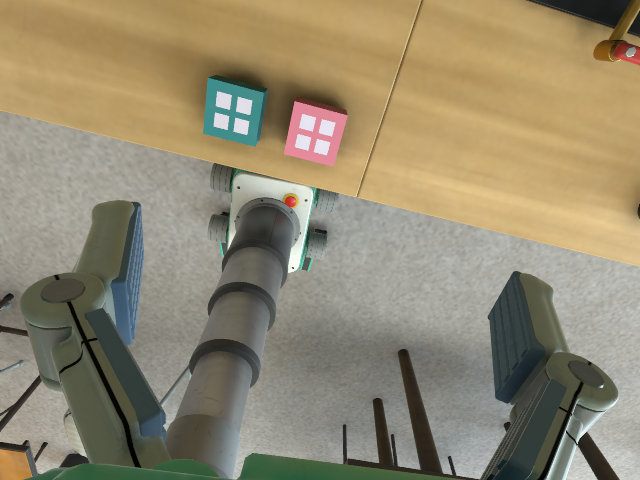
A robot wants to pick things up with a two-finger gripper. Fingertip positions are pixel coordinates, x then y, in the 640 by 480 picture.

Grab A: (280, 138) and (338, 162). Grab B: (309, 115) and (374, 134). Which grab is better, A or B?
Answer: A

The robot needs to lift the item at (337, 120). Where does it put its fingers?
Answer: [[282, 121], [348, 138]]

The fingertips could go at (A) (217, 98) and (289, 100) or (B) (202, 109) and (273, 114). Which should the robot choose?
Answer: B

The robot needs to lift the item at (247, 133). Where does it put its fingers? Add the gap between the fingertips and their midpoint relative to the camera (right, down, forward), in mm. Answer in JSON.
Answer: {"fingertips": [[203, 100], [272, 118]], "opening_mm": 86, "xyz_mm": [-102, -162, 443]}

